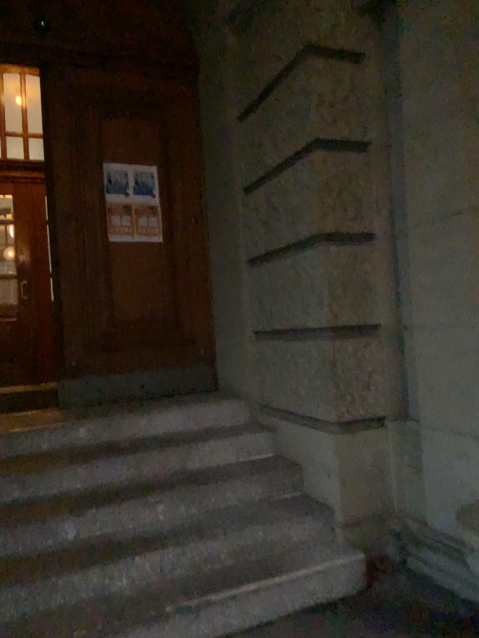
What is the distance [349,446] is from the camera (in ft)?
9.44

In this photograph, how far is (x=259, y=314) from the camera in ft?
11.7

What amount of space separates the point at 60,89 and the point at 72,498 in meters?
2.93

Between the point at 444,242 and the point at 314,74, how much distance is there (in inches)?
48.6

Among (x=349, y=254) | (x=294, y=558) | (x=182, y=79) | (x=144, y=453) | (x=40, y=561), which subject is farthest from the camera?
(x=182, y=79)

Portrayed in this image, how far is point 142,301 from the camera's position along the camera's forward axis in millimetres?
4137

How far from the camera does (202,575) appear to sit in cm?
243

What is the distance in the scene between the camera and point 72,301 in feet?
12.9

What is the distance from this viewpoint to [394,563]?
8.89 feet

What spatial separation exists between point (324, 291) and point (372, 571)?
4.77 ft

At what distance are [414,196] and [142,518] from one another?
2.12 m

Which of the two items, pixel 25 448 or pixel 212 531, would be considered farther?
pixel 25 448

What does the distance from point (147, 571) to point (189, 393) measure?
6.01 feet

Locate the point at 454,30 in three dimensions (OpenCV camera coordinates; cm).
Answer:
(99, -130, 244)

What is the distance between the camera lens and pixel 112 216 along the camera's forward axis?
13.3 feet

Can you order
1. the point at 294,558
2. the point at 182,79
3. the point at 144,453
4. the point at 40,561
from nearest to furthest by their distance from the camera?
the point at 40,561
the point at 294,558
the point at 144,453
the point at 182,79

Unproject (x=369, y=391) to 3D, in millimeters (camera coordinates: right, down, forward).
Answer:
(720, 436, 2910)

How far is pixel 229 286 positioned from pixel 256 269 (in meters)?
0.49

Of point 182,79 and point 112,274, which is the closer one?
point 112,274

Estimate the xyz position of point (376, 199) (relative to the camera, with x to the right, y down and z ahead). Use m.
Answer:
(0.78, -0.64, 2.99)

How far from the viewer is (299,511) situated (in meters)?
2.90

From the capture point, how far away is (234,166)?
3.83 meters

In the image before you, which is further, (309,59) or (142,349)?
(142,349)
